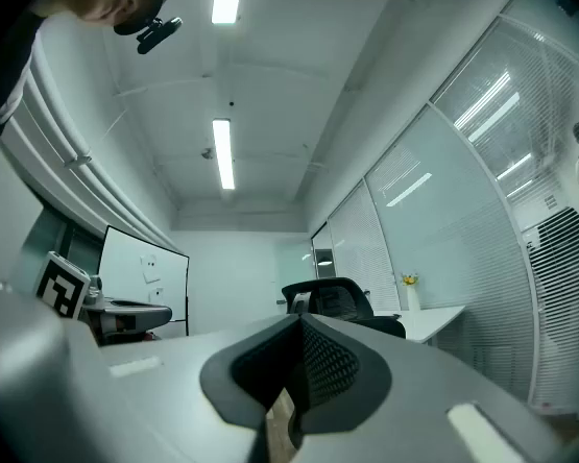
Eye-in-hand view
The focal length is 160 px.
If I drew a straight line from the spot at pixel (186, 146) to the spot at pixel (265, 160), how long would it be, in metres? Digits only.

1.34

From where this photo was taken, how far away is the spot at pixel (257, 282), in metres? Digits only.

2.91

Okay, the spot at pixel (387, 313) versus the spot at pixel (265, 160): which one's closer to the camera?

spot at pixel (387, 313)

